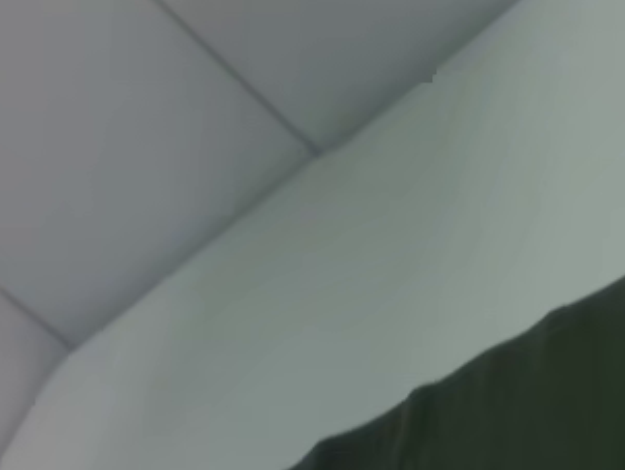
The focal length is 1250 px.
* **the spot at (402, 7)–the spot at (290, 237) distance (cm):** 20.0
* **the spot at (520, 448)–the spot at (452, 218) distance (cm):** 26.4
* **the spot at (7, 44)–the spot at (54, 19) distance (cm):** 5.3
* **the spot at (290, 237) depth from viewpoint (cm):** 97.4
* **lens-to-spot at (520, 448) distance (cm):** 48.4
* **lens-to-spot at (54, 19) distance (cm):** 107.9
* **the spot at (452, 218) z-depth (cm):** 73.0
